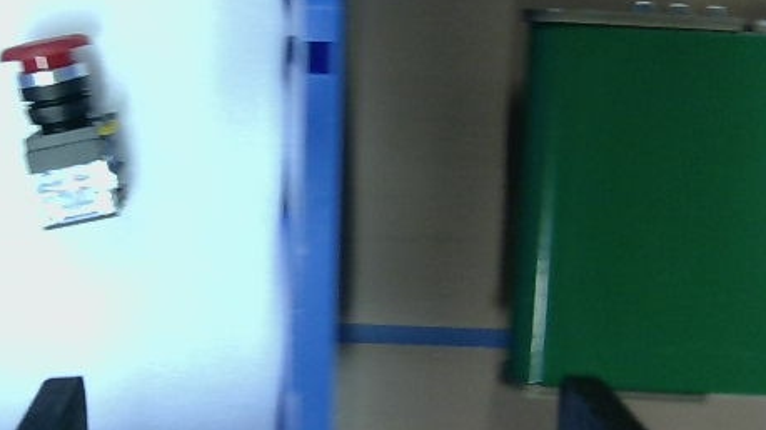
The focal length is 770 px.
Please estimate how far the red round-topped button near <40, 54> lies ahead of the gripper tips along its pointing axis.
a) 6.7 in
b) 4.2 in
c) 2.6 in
a
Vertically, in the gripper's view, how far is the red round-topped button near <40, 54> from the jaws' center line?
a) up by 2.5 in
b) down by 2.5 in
a
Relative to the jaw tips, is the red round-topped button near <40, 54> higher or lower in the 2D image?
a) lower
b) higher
b
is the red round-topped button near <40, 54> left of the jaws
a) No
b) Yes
b
